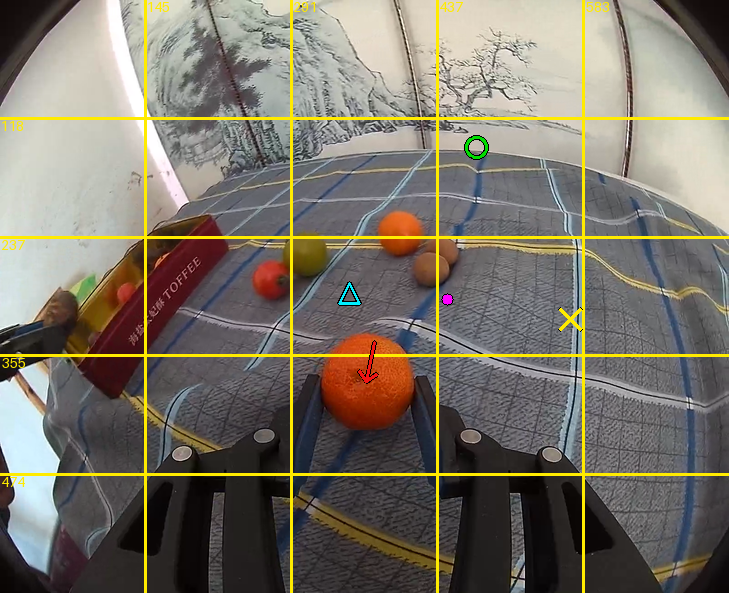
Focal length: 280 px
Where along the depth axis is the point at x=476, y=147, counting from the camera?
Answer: The point at x=476, y=147 sits about 523 mm away.
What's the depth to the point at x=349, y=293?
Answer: I'd say 208 mm.
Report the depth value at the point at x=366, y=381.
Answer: Its depth is about 102 mm.
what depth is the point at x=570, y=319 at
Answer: Around 147 mm.
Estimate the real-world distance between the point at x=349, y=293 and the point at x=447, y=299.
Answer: Roughly 76 mm in a straight line.
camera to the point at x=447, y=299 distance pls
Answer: Close to 164 mm.
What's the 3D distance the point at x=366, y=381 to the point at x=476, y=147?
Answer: About 629 mm apart.
